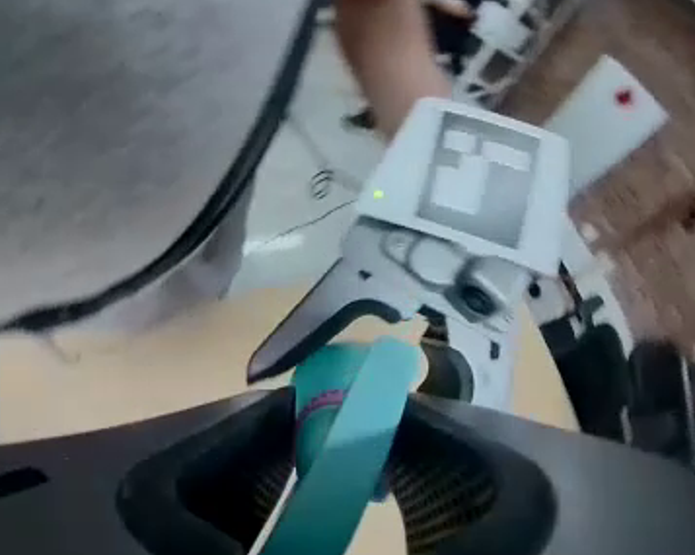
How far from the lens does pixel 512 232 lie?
120mm

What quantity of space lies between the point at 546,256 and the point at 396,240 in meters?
0.070

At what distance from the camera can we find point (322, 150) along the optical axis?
6.680ft

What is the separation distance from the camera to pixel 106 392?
13.53 inches

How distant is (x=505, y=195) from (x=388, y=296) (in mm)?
75

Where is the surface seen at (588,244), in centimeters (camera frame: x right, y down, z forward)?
(219.8, -25.9, 224.9)

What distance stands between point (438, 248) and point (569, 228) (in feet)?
9.974

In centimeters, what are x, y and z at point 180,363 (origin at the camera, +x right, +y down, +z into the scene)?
(-23.9, 12.7, 38.6)

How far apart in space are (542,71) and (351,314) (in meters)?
3.276

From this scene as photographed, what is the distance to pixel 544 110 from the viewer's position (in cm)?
220.3

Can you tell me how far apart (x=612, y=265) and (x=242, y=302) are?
9.763ft

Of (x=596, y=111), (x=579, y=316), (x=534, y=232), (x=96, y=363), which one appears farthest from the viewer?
(x=596, y=111)

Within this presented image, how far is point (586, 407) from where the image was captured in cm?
70.0

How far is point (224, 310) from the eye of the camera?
436 mm

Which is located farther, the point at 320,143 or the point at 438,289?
the point at 320,143

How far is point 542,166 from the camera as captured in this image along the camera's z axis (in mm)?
116

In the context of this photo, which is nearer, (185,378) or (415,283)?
(415,283)

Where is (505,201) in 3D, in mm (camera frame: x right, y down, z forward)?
(71, -33, 120)

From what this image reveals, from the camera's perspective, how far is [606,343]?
0.626 meters

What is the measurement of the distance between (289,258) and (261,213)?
0.322 m

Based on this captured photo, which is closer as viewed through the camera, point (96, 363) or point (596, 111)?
point (96, 363)

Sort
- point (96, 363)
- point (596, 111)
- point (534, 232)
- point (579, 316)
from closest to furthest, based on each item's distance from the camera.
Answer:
point (534, 232)
point (96, 363)
point (579, 316)
point (596, 111)

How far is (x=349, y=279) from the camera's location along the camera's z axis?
155 millimetres
